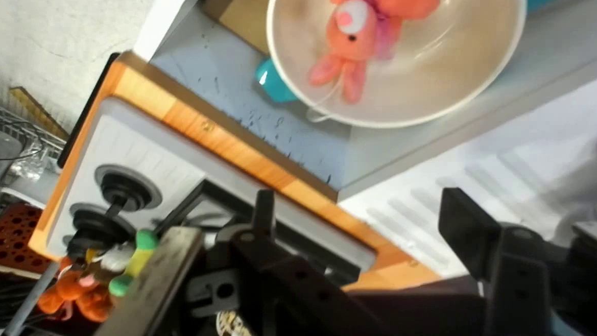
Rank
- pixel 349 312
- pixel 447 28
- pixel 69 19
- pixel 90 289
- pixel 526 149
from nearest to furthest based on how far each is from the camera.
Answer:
pixel 349 312 → pixel 526 149 → pixel 447 28 → pixel 90 289 → pixel 69 19

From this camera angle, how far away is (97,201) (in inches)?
11.84

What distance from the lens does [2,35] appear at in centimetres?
102.7

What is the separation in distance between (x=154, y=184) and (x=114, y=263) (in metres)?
0.087

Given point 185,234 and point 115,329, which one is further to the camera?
point 185,234

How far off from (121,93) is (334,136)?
0.151m

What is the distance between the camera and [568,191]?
20.7cm

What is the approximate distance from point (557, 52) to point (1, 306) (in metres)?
1.244

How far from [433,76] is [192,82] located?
151mm

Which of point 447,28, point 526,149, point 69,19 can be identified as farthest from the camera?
point 69,19

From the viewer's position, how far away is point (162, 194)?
27.1 cm

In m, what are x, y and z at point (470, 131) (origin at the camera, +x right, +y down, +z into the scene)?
(0.091, -0.019, 0.199)

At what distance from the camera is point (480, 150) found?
19.8 cm

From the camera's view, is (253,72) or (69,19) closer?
(253,72)

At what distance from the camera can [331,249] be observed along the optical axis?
0.275 metres

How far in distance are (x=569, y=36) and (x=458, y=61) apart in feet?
0.182

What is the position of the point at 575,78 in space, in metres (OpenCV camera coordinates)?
(0.123, -0.040, 0.166)

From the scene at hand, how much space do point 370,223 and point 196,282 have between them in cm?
18.5

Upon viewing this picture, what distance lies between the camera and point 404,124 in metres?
0.231

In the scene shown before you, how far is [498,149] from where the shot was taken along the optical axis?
0.639 feet

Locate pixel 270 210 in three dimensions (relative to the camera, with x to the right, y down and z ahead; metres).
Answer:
(-0.010, 0.015, 0.135)

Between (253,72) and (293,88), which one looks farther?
(253,72)

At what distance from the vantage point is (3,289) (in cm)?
95.5
